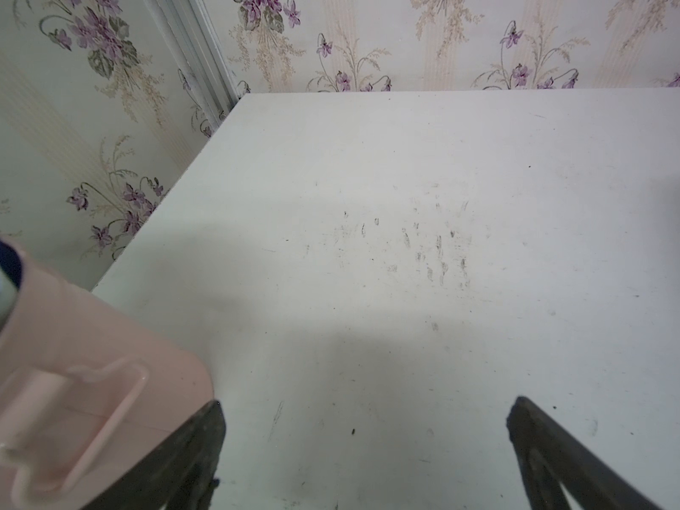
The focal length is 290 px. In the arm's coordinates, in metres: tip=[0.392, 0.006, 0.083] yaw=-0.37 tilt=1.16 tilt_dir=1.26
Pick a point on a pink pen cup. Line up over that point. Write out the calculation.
Pink pen cup: pixel (76, 375)
Spot straight below the gripper: (386, 447)
Gap right in the picture ≈ -0.096 m
Gap up in the picture ≈ 0.009 m
Picture right, in the arm's axes = (cos(yaw), sin(yaw)) = (cos(-0.37), sin(-0.37)) = (0.932, -0.362)
Picture up, in the arm's axes = (-sin(yaw), cos(yaw)) = (0.362, 0.932)
Move = gap right × picture right + gap up × picture up = -0.096 × (0.932, -0.362) + 0.009 × (0.362, 0.932) = (-0.086, 0.043) m
Goal = tip + move = (0.392, 0.006) + (-0.086, 0.043) = (0.306, 0.049) m
Distance to move = √((-0.086)² + 0.043²) = 0.096 m
Lined up before moving (within 0.02 m)? 0.096 ≥ 0.02, so no
